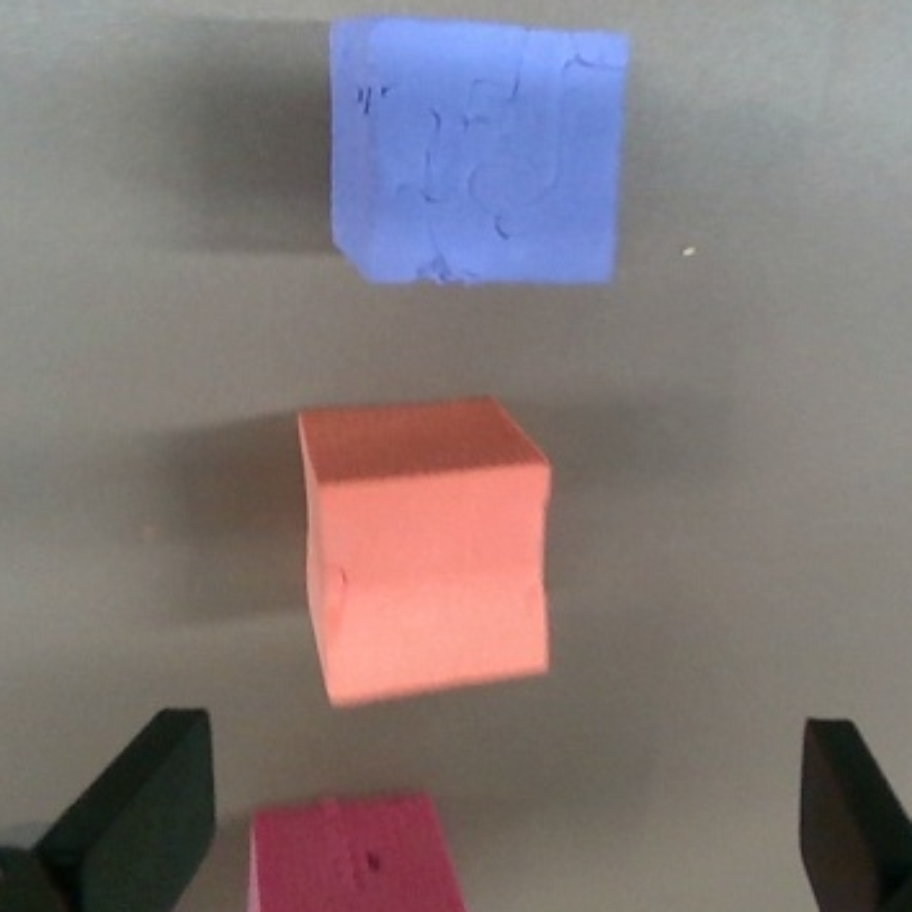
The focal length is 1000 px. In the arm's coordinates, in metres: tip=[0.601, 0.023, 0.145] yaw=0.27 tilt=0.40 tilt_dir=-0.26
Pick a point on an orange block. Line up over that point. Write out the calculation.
Orange block: at (421, 586)
Where the gripper would land: (397, 544)
Gap right in the picture ~ 0.006 m
Gap up in the picture ~ -0.013 m
Picture right, in the arm's axes = (cos(yaw), sin(yaw)) = (cos(0.27), sin(0.27)) = (0.964, 0.267)
Picture up, in the arm's axes = (-sin(yaw), cos(yaw)) = (-0.267, 0.964)
Move = gap right * picture right + gap up * picture up = 0.006 * (0.964, 0.267) + (-0.013) * (-0.267, 0.964) = (0.009, -0.011) m
Target = tip + move = (0.601, 0.023) + (0.009, -0.011) = (0.610, 0.012) m
Length of the move = sqrt(0.009**2 + (-0.011)**2) = 0.014 m
Lined up before moving (within 0.02 m)? 0.014 < 0.02, so yes
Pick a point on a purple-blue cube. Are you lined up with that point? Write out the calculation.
Purple-blue cube: at (483, 148)
Where the gripper would land: (397, 544)
Gap right in the picture ~ 0.026 m
Gap up in the picture ~ 0.097 m
Picture right, in the arm's axes = (cos(yaw), sin(yaw)) = (cos(0.27), sin(0.27)) = (0.964, 0.267)
Picture up, in the arm's axes = (-sin(yaw), cos(yaw)) = (-0.267, 0.964)
Move = gap right * picture right + gap up * picture up = 0.026 * (0.964, 0.267) + 0.097 * (-0.267, 0.964) = (-0.001, 0.100) m
Target = tip + move = (0.601, 0.023) + (-0.001, 0.100) = (0.600, 0.123) m
Length of the move = sqrt((-0.001)**2 + 0.100**2) = 0.100 m
Lined up (within 0.02 m)? 0.100 >= 0.02, so no
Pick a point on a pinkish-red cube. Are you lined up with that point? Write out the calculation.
Pinkish-red cube: at (356, 902)
Where the gripper would land: (397, 544)
Gap right in the picture ~ -0.017 m
Gap up in the picture ~ -0.122 m
Picture right, in the arm's axes = (cos(yaw), sin(yaw)) = (cos(0.27), sin(0.27)) = (0.964, 0.267)
Picture up, in the arm's axes = (-sin(yaw), cos(yaw)) = (-0.267, 0.964)
Move = gap right * picture right + gap up * picture up = -0.017 * (0.964, 0.267) + (-0.122) * (-0.267, 0.964) = (0.016, -0.122) m
Target = tip + move = (0.601, 0.023) + (0.016, -0.122) = (0.617, -0.099) m
Length of the move = sqrt(0.016**2 + (-0.122)**2) = 0.123 m
Lined up (within 0.02 m)? 0.123 >= 0.02, so no
